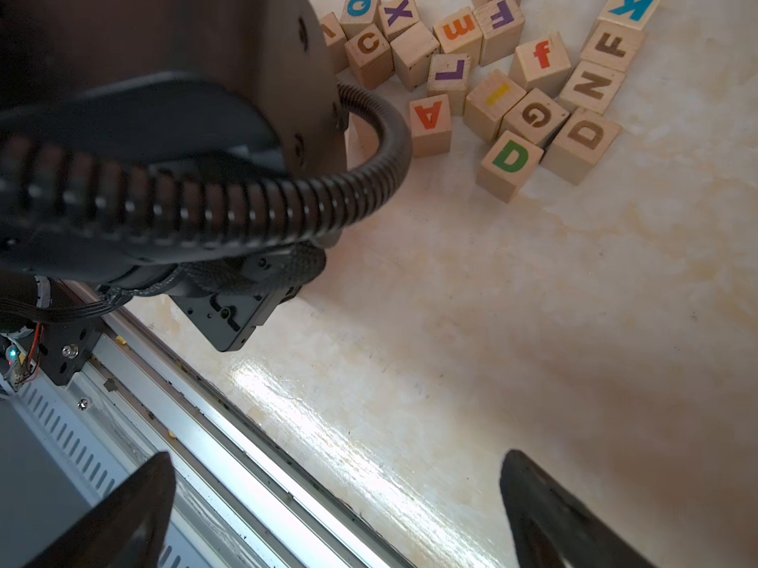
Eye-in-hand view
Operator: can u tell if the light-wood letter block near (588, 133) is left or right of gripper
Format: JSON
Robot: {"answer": "right"}
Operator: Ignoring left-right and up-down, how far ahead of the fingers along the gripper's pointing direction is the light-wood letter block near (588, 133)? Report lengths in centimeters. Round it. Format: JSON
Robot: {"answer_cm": 18}
